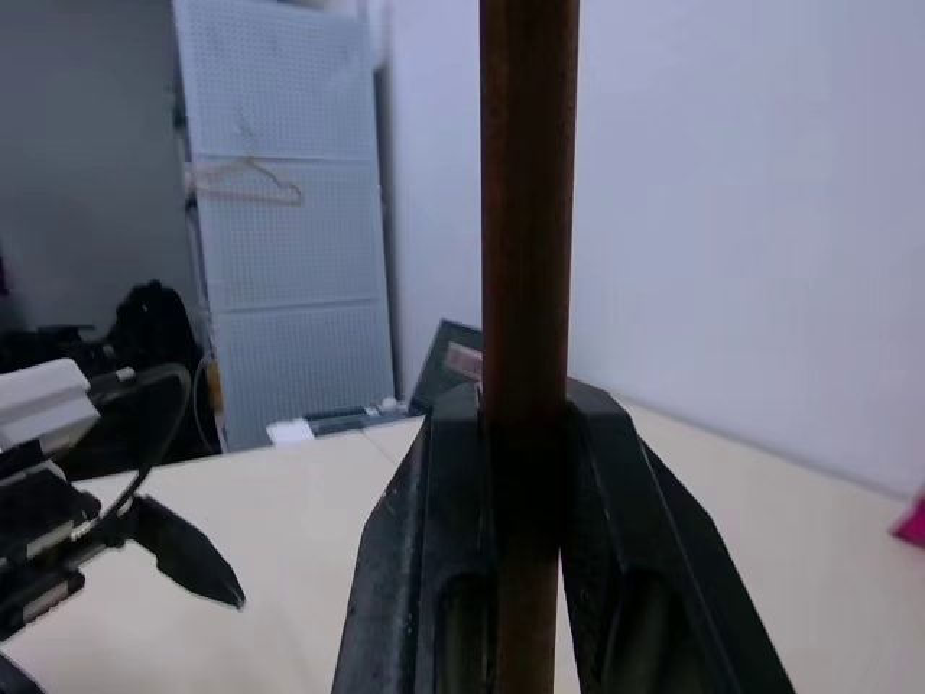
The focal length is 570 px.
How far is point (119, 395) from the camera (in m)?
0.241
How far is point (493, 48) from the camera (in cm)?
6.8
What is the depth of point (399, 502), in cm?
6.8
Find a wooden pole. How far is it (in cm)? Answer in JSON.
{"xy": [528, 36], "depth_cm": 6.6}
